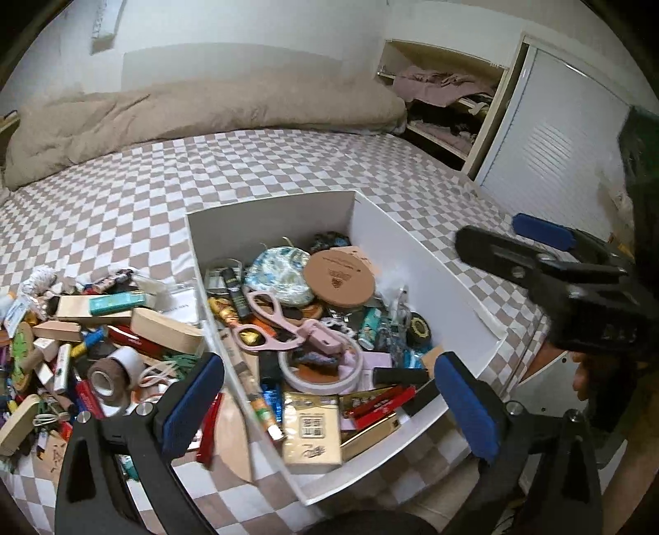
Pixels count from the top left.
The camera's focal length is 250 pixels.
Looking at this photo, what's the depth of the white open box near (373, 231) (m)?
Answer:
Depth: 0.378 metres.
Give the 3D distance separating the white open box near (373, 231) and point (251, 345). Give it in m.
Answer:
Roughly 0.242 metres in a straight line.
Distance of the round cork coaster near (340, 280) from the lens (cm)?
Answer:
32.7 centimetres from the camera.
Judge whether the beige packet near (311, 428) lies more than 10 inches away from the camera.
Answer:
No.
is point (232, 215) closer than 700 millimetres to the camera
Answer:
Yes.
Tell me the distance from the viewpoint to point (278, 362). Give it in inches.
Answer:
Somewhere near 10.0 inches.
